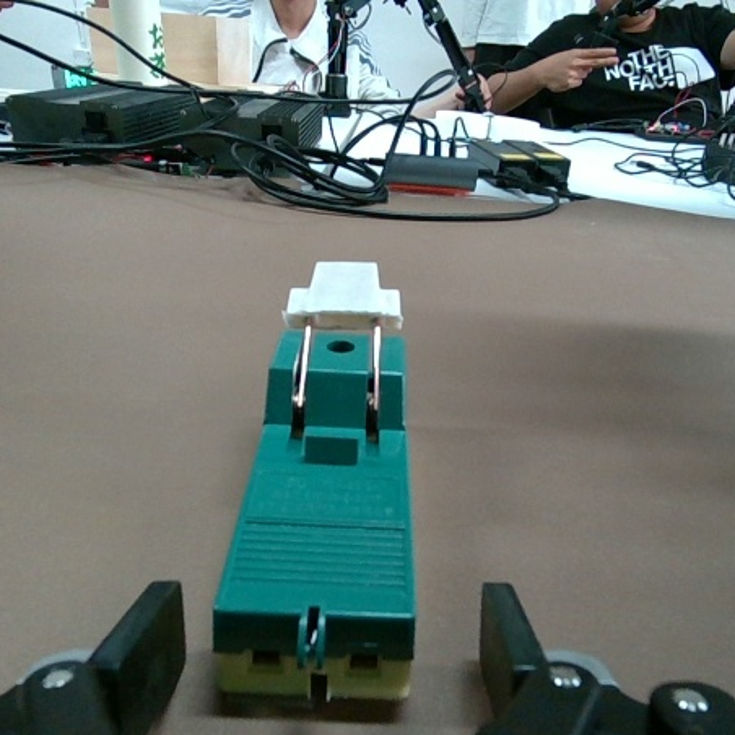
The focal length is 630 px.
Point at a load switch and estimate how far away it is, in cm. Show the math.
Location: (321, 521)
Opposite edges: (247, 483), (410, 483)
Size in pixels = 410 − 247 = 163 px
Actual size ≈ 4.3 cm
Distance = focal length × actual size ÷ size in pixels = 630 × 4.3 ÷ 163 = 16.6 cm
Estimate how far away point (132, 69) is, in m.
0.871
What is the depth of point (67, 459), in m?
0.217
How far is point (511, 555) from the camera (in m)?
0.190
